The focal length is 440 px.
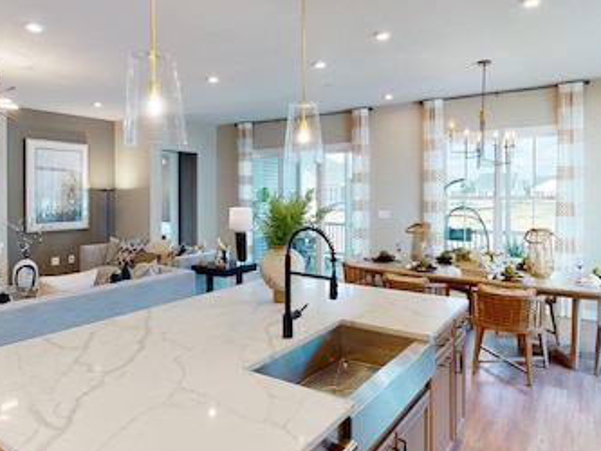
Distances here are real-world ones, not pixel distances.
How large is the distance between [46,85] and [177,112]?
419cm

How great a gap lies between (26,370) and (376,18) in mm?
3086

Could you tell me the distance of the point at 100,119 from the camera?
754 centimetres

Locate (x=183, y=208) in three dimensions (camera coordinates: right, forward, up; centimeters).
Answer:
(-226, 856, 36)

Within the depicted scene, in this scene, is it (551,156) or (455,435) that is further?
(551,156)

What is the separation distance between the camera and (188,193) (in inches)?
333

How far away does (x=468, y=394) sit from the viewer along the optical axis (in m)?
3.47

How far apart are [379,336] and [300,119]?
56.7 inches

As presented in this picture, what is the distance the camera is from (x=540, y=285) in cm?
376

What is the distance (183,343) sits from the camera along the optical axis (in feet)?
5.95

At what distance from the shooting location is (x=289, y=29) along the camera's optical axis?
348cm

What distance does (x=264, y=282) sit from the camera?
8.24ft

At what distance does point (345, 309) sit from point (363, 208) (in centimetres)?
453

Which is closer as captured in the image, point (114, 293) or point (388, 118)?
point (114, 293)

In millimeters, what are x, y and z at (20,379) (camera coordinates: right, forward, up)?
(-905, 1482, -494)

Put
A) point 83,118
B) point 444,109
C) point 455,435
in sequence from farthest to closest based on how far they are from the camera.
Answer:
point 83,118
point 444,109
point 455,435

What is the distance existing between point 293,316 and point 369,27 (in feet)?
8.48

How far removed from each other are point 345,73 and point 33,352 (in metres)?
4.05

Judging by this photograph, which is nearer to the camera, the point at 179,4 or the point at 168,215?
the point at 179,4

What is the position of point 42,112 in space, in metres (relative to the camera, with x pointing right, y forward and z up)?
(-4.00, 6.80, 1.77)

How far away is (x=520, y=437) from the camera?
2.88 meters

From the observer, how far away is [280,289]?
2.38 meters

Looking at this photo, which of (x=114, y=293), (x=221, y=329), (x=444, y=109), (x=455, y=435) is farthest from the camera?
(x=444, y=109)
